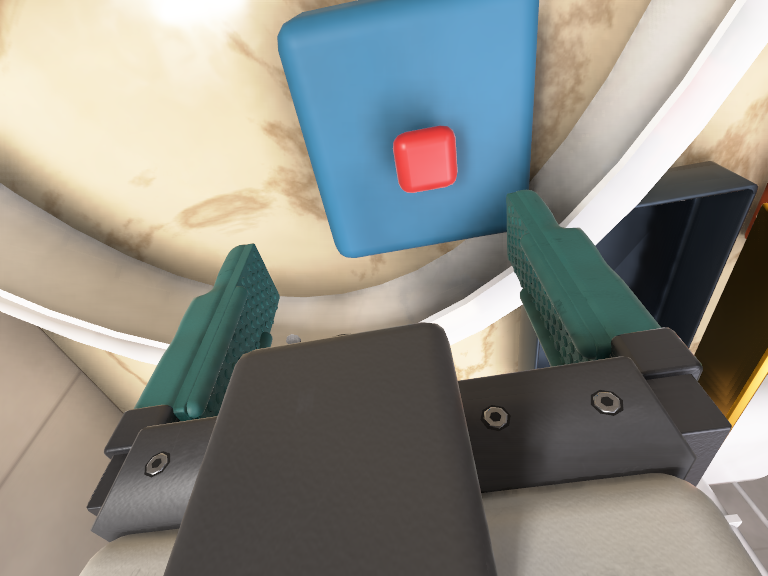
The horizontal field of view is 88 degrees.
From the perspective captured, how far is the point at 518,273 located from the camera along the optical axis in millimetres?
143

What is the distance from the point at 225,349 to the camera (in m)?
0.114

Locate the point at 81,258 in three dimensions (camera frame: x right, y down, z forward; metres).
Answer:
(-0.227, -0.022, 0.301)

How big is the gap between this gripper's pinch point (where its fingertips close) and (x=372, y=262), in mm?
185

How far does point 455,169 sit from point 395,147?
33 millimetres

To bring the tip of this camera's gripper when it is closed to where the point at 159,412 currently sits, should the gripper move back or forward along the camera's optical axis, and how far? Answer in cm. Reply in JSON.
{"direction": "back", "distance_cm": 6.4}

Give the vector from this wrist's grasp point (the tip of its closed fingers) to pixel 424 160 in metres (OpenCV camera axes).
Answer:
(0.021, -0.049, 0.044)

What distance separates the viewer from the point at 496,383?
0.235 ft

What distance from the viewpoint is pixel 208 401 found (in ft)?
0.349

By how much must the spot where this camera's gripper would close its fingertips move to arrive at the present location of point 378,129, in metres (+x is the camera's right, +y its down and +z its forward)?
(-0.003, -0.070, 0.059)

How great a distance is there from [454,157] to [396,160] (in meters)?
0.030

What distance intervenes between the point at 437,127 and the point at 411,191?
34mm

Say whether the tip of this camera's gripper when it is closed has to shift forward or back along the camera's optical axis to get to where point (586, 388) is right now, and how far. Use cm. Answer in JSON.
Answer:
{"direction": "back", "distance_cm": 9.0}

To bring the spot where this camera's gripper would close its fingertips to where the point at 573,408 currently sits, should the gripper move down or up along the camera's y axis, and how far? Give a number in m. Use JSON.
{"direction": "down", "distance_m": 0.035}

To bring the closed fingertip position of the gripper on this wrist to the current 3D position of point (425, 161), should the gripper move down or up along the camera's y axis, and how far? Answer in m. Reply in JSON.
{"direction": "up", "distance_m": 0.048}

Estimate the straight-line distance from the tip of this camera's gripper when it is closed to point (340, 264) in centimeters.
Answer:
18.8

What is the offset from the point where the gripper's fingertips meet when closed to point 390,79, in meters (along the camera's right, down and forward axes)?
(0.003, -0.090, 0.045)

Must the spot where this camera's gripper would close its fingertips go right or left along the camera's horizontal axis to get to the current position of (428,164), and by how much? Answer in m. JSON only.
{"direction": "right", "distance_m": 0.023}

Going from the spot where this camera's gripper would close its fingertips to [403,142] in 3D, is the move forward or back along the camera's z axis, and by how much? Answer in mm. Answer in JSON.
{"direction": "forward", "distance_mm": 40}

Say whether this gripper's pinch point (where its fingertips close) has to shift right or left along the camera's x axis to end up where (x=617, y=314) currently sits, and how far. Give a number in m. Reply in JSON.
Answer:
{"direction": "right", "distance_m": 0.052}
